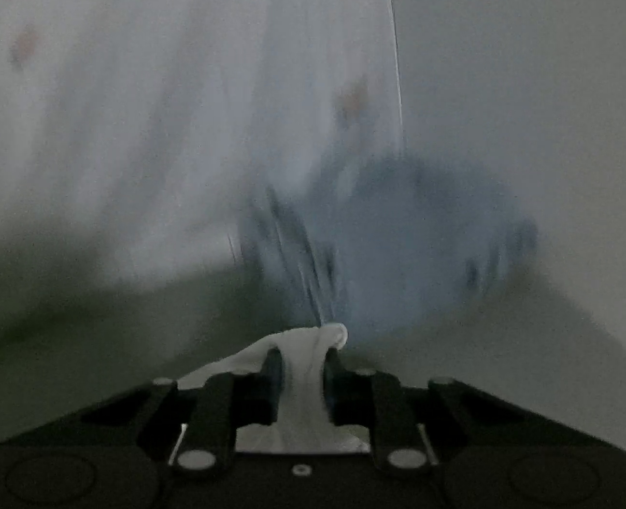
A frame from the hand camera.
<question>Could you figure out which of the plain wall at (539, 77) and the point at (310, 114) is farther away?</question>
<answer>The point at (310, 114) is the farther one.</answer>
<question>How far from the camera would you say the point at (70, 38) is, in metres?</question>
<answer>That's 0.333 metres.</answer>
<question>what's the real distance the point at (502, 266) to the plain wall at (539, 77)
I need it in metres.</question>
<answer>Estimated: 0.239 metres.</answer>
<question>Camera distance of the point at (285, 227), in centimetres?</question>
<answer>About 44.5 centimetres.</answer>
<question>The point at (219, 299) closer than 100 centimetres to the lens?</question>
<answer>Yes</answer>
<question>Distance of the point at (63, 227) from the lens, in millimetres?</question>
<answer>Maybe 459 millimetres.</answer>
